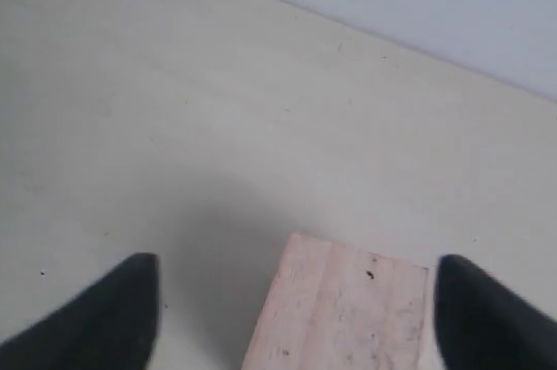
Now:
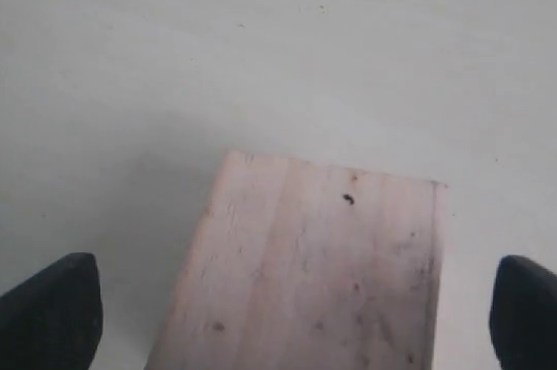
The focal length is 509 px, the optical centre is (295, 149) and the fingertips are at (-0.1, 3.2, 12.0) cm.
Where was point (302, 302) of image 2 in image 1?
[338, 342]
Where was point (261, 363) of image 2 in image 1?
out of view
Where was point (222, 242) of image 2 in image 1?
[286, 296]
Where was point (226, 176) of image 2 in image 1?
[289, 250]
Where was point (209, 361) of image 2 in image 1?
out of view
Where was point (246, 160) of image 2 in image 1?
[302, 240]
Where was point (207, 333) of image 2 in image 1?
[278, 356]
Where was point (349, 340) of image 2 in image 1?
[367, 368]
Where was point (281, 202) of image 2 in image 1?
[325, 272]
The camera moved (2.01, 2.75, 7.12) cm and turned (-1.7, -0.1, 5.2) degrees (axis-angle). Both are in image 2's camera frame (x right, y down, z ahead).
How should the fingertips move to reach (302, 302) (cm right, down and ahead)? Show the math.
Same point in image 1: (338, 342)
Lens distortion: small
With the camera's turn undone = (338, 342) rotated by (1.7, 0.1, -5.2) degrees = (355, 320)
Shift in x = 355 − 302 = 53 px
Pixels from centre = 355 − 295 = 60 px
Depth = (focal length × move right − pixels from centre × move ahead) / shift = (509 × 2.01 − 60 × 7.12) / 53 = (1023.09 − 427.2) / 53 = 595.89 / 53 = 11.2 cm
Right of the camera = (x − centre x) × depth / focal length = (302 − 295) × 11.2 / 509 = 0.2 cm
Down from the camera = (y − centre y) × depth / focal length = (302 − 149) × 11.2 / 509 = 3.4 cm
Offset = (right, down, depth) − fingertips = (0.2, 3.4, 11.2) − (-0.1, 3.2, 12.0) = (0.3, 0.2, -0.8) cm
Would the fingertips close on that exact spot? yes
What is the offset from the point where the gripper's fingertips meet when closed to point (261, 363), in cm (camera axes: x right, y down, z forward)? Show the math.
Same point in image 1: out of view, so can't triangulate
Depth by eye ≈ 11.0 cm
Right of the camera = (x − centre x) × depth / focal length = (261 − 295) × 11.0 / 509 = -0.7 cm
Down from the camera = (y − centre y) × depth / focal length = (363 − 149) × 11.0 / 509 = 4.6 cm
Offset = (right, down, depth) − fingertips = (-0.7, 4.6, 11.0) − (-0.1, 3.2, 12.0) = (-0.6, 1.4, -1.0) cm
Would the fingertips close on that exact spot? yes
